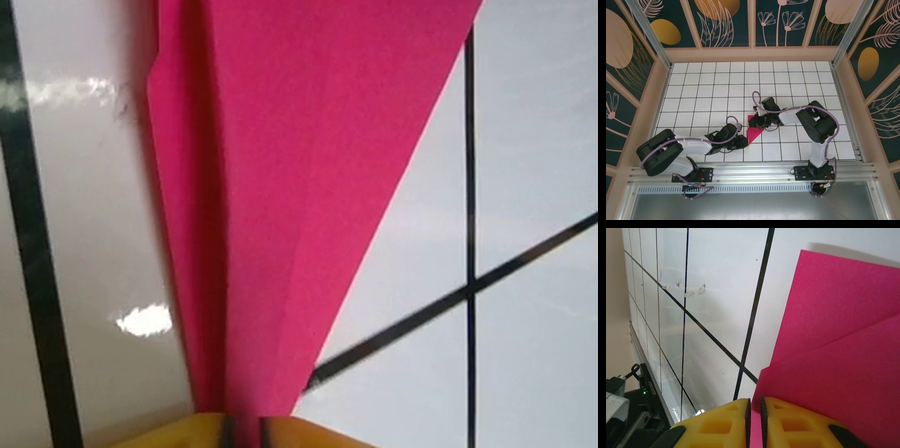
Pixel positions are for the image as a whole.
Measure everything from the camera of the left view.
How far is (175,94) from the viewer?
0.081 m

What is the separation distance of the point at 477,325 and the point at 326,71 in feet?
0.266

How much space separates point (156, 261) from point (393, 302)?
0.058 meters

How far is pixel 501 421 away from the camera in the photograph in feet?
0.562

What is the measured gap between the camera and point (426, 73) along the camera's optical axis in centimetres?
12.3

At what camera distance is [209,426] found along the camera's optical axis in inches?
3.32

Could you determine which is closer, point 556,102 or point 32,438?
point 32,438

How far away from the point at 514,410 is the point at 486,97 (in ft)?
0.284

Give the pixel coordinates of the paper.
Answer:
(318, 69)

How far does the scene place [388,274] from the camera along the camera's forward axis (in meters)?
0.125

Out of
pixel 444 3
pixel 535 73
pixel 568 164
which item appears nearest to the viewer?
pixel 444 3

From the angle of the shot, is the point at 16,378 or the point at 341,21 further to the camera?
the point at 341,21

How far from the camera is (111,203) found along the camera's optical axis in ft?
0.257

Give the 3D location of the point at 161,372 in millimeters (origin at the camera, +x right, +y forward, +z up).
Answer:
(-19, 87, -21)

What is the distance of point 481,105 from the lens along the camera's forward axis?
14.3 cm

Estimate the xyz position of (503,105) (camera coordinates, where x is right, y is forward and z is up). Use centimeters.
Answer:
(4.7, 15.1, 2.8)

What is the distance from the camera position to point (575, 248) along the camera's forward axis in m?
0.194

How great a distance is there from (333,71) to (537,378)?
12.3 cm
